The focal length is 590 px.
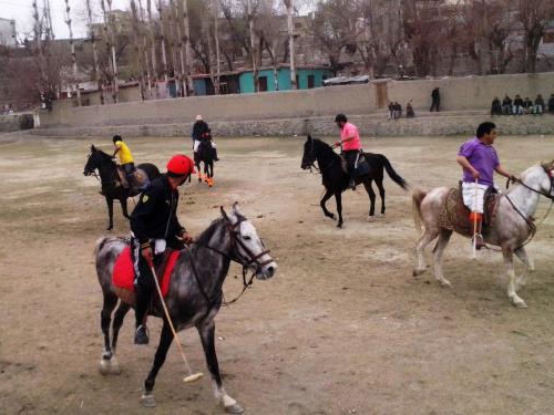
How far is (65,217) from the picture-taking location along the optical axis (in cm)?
1426

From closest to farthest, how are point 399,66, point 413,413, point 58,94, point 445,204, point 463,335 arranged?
point 413,413
point 463,335
point 445,204
point 399,66
point 58,94

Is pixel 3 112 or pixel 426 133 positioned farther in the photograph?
pixel 3 112

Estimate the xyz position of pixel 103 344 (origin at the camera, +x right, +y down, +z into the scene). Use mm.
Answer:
(-1987, 1574, 6742)

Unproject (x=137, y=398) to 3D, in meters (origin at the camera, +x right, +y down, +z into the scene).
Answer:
(-1.31, 1.80, 5.54)

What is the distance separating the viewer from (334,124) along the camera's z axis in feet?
93.3

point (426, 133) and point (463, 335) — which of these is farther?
point (426, 133)

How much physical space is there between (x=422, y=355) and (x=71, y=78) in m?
63.0

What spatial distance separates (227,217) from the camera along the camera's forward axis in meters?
5.20

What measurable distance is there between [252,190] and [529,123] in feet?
43.5

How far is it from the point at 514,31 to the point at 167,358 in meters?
38.7

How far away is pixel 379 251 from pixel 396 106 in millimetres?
18389

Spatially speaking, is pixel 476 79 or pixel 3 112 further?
pixel 3 112

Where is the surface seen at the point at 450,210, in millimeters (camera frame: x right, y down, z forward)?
(2375, 46, 8238)

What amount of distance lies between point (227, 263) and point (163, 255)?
63 cm

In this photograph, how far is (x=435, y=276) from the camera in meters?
8.38

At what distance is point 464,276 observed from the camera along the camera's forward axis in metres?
8.66

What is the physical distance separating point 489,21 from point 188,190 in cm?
2386

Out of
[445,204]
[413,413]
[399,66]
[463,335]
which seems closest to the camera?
[413,413]

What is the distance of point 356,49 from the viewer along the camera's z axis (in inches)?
1857

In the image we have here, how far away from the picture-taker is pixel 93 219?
13.8 meters

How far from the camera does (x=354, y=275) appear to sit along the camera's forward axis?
8937mm

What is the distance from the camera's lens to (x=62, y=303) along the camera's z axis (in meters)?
8.22
